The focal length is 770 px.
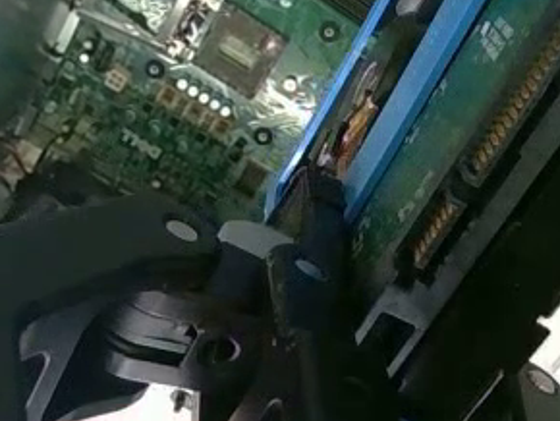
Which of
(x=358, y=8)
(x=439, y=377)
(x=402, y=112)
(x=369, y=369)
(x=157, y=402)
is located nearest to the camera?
(x=369, y=369)

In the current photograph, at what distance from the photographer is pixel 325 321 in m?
0.107

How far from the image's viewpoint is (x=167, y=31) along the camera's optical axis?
1.500 ft

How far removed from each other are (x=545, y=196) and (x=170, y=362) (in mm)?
60

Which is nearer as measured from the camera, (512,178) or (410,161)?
(512,178)

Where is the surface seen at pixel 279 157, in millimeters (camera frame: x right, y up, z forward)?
(0, 32, 488)

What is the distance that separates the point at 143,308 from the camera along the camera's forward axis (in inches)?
4.28

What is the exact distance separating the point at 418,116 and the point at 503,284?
0.039 meters

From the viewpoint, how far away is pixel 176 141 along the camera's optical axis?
48.8 cm

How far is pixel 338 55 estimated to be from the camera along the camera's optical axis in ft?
1.498

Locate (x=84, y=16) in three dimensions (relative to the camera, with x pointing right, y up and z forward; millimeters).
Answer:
(-109, 107, 450)

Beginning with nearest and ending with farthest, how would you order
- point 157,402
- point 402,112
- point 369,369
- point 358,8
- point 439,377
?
point 369,369, point 439,377, point 402,112, point 358,8, point 157,402

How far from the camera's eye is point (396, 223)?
12.9cm

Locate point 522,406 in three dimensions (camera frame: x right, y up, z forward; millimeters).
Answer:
(37, -30, 113)

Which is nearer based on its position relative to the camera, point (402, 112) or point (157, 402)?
point (402, 112)

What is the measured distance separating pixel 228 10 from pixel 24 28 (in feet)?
0.374

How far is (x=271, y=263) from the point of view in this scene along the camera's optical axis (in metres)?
0.119

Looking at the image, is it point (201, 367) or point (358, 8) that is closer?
point (201, 367)

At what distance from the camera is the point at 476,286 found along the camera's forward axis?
0.118 m

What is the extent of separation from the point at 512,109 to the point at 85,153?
0.415m

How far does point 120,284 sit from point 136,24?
38.2 cm

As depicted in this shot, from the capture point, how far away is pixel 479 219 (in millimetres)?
116
